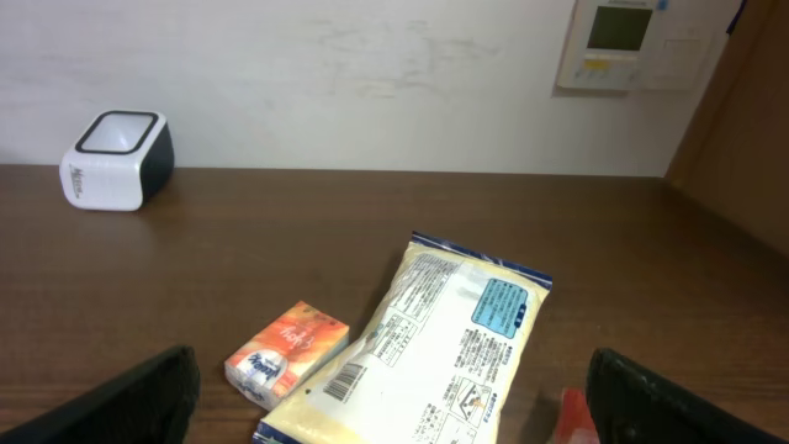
- Is the orange packet at (289, 350) rightward of where the gripper currently is? Reply YES or NO.
- NO
- How far must you still advance to be level with the orange packet at (289, 350) (m)? No need to be exact.
- about 0.14 meters
